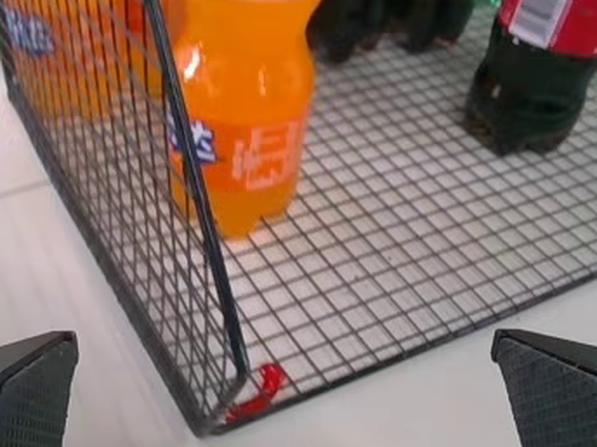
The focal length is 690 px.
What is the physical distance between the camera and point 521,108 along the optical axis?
372mm

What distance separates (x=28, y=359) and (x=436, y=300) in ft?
0.774

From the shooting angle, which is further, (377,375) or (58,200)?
(58,200)

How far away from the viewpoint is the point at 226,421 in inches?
9.43

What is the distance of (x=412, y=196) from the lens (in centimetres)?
35.7

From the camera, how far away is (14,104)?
14.57 inches

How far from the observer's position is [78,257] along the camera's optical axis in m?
0.293

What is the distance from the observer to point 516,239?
1.117ft

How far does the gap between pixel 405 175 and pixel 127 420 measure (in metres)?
0.203

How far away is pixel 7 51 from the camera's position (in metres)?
0.354

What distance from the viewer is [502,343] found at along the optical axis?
11.0cm

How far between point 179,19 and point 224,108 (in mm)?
39

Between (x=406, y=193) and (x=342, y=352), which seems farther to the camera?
(x=406, y=193)

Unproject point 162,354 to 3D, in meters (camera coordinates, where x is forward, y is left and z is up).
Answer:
(0.257, 0.053, -0.051)

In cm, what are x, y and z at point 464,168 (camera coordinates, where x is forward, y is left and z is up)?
(38.1, -8.8, 2.8)

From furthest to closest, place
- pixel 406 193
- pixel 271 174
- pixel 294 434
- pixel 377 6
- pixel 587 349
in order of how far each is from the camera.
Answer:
pixel 377 6 > pixel 406 193 > pixel 271 174 > pixel 294 434 > pixel 587 349

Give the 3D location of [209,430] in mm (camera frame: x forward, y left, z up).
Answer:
(236, 32, -75)

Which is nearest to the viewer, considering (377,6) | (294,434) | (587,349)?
(587,349)

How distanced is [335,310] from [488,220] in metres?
0.107

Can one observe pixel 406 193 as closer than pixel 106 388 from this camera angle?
No

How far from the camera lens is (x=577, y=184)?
1.262 ft

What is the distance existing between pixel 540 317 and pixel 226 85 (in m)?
0.166

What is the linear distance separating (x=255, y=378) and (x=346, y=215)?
0.110 metres
